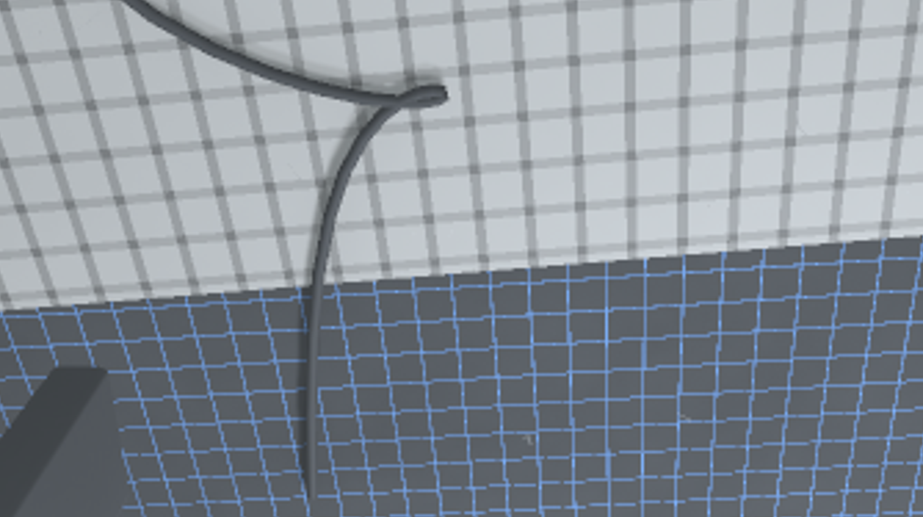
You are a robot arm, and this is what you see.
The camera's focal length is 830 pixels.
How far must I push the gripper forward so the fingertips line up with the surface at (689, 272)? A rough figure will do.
It's 0.21 m.
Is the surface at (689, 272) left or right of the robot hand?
My answer: right.
